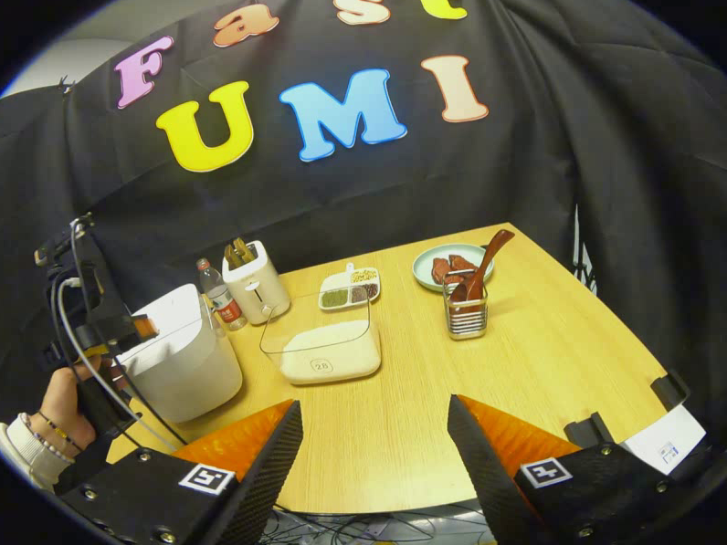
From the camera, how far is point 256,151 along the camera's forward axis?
79.3 centimetres

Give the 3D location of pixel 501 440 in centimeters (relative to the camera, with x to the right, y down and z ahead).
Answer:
(5.4, 7.4, 8.8)

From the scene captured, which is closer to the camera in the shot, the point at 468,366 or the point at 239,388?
the point at 468,366

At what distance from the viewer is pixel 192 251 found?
2.999 feet

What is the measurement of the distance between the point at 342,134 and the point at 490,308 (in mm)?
691

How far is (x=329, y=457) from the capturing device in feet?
1.161

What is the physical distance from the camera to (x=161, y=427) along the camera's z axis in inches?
17.45

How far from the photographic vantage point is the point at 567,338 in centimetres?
41.5

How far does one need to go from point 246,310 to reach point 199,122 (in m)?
0.680

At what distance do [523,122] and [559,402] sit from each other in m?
0.924

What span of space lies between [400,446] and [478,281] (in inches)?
12.97

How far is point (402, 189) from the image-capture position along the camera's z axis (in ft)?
2.945

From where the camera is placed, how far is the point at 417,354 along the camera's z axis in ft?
1.647

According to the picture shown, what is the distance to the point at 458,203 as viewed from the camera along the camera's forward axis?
0.920 metres

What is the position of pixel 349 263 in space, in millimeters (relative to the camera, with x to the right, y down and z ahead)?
(-41, -30, 851)

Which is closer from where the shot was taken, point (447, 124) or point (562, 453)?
point (562, 453)

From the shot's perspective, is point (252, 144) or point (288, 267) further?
point (288, 267)
